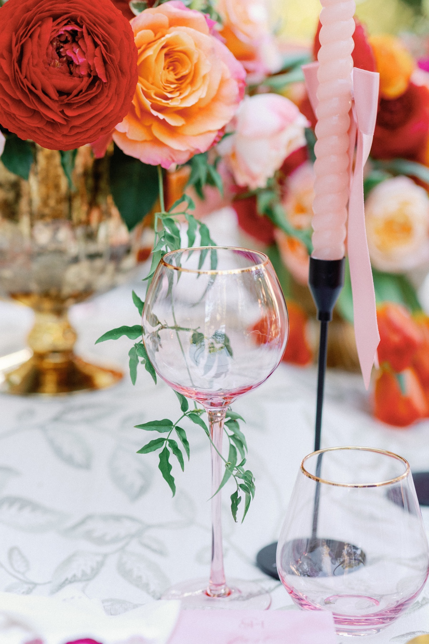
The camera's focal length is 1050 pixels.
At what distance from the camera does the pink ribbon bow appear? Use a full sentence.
The estimated depth of the pink ribbon bow from the camera is 0.670 m.

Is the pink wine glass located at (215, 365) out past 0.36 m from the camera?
yes

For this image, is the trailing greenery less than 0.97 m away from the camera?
yes

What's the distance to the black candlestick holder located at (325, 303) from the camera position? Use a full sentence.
The black candlestick holder located at (325, 303) is at a depth of 0.707 m.

